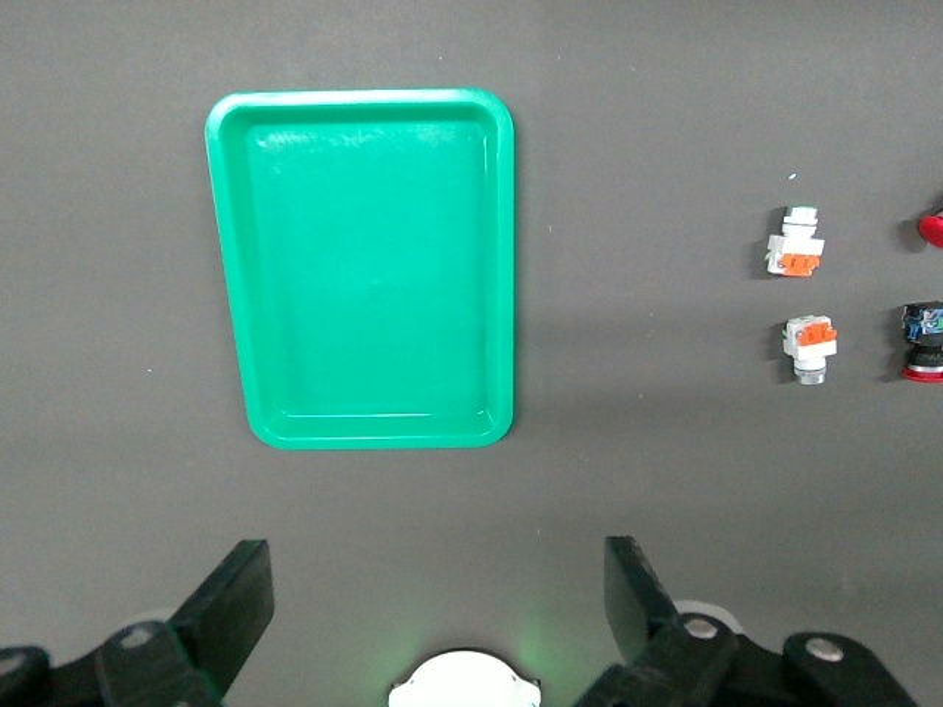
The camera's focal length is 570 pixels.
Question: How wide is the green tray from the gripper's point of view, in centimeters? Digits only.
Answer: 26.5

